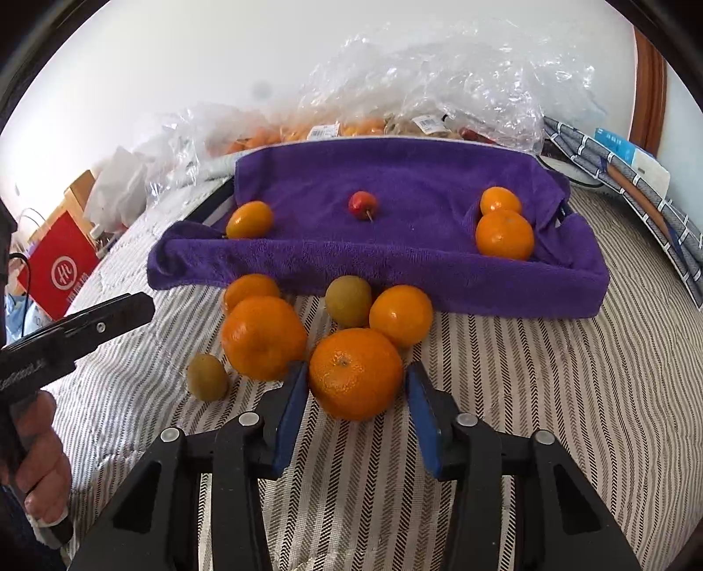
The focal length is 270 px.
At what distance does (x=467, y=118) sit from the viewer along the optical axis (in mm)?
270

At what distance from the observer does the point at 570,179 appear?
0.769ft

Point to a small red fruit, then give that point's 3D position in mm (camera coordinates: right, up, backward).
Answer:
(363, 204), at (5, 73, -202)

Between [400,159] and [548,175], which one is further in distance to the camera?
[400,159]

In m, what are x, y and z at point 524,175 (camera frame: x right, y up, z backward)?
(0.175, 0.128, -0.222)

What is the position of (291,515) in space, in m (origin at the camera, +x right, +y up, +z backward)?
(-0.029, -0.095, -0.087)

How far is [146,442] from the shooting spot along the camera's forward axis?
109mm

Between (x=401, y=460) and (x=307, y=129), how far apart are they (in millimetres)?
439

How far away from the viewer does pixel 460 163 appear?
0.834 ft

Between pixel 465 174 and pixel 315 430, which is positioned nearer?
pixel 315 430

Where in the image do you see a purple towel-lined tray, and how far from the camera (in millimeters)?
[440, 286], 138 millimeters

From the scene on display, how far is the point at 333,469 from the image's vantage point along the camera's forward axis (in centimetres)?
10.1

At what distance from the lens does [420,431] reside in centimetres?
8.6

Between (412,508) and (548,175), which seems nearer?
(412,508)

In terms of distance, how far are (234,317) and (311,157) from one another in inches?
9.79

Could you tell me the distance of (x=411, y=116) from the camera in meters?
0.310

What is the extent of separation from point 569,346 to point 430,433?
114 millimetres

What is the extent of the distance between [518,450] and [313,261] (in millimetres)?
133

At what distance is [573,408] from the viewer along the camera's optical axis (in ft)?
0.326

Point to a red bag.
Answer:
(62,268)
